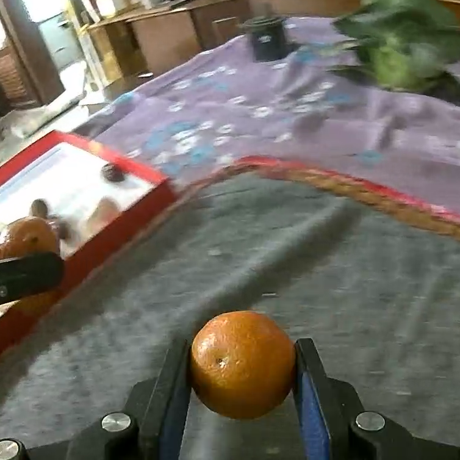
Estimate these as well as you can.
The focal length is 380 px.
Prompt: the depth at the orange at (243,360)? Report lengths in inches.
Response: Approx. 4.1 inches

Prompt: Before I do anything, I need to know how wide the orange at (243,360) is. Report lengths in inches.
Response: Approx. 1.2 inches

